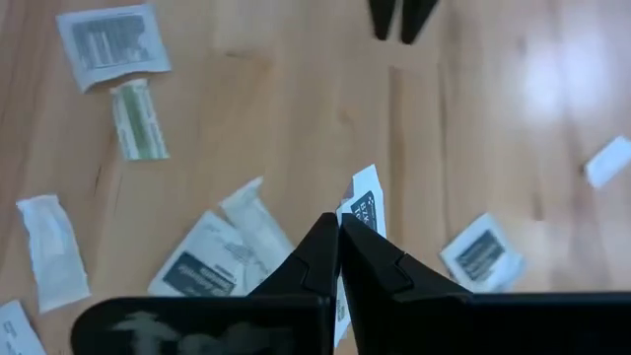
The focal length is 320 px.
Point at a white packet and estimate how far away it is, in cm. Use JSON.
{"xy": [55, 257], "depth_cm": 17.2}
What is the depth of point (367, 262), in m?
0.072
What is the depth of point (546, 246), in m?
0.244
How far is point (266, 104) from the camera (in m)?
0.218
